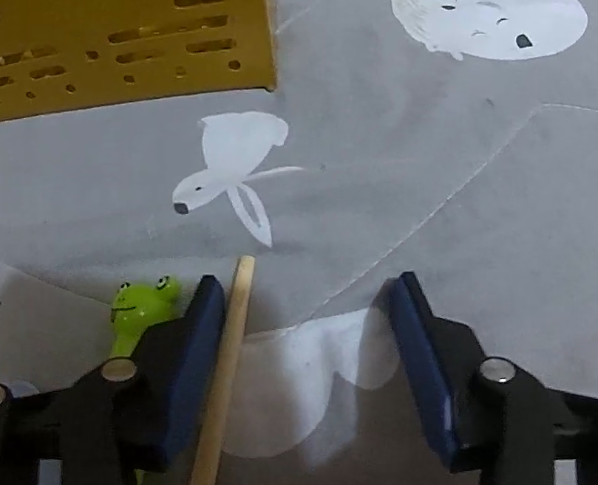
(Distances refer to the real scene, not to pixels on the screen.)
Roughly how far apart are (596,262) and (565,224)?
0.056 ft

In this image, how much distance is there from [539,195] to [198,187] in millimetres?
115

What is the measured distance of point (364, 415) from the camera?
0.110 meters

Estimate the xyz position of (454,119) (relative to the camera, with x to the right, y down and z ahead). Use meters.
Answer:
(0.058, -0.044, 0.157)

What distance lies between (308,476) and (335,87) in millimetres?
137

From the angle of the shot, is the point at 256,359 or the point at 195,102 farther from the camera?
the point at 195,102

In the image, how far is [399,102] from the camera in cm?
16.3

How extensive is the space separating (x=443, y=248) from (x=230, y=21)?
10.8 cm

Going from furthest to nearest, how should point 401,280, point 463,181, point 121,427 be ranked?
point 463,181
point 401,280
point 121,427

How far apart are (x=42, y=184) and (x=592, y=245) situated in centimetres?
19.9

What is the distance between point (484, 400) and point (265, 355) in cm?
6.3

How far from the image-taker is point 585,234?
0.423ft

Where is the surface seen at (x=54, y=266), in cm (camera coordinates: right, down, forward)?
(-8.2, 1.1, 13.8)

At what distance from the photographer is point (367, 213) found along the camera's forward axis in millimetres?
140

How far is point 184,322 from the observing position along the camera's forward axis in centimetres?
9.9

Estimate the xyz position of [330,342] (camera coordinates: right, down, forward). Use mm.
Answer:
(8, 27, 121)

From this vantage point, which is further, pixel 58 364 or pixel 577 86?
pixel 577 86

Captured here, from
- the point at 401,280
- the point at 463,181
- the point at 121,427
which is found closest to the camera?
the point at 121,427

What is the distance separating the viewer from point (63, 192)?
154 millimetres

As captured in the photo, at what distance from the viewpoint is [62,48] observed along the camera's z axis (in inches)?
5.99

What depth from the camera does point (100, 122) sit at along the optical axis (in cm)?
17.3

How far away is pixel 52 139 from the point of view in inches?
6.71
